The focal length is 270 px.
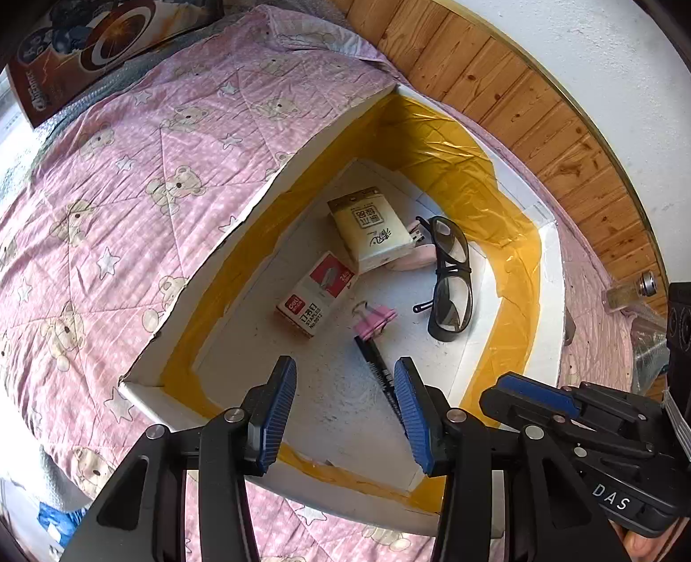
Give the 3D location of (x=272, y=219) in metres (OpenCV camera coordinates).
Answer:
(-0.047, -0.040, 0.170)

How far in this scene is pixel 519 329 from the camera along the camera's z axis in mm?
214

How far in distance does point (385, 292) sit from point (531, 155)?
1.694ft

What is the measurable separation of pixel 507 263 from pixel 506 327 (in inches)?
3.64

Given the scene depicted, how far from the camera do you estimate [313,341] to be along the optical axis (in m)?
0.222

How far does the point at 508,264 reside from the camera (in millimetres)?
284

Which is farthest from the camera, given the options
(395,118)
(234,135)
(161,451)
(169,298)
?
(234,135)

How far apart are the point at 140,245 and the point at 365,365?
23.2 cm

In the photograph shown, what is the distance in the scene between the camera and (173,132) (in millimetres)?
247

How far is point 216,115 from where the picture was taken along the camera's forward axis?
277mm

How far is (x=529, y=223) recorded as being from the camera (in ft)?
0.832

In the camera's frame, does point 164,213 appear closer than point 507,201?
Yes

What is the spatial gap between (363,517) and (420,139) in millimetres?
305

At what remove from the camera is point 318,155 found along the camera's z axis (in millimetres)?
173

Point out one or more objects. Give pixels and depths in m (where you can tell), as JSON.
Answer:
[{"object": "white plastered wall", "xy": [612, 49]}, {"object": "foam box", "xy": [202, 276], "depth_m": 0.108}, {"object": "pink quilt", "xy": [122, 222], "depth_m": 0.195}, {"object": "pink binder clip", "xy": [375, 322], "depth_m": 0.236}]

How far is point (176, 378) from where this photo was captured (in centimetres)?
12.9

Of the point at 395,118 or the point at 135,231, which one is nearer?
the point at 135,231

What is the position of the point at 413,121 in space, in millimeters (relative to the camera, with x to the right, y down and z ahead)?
(68, -161, 235)
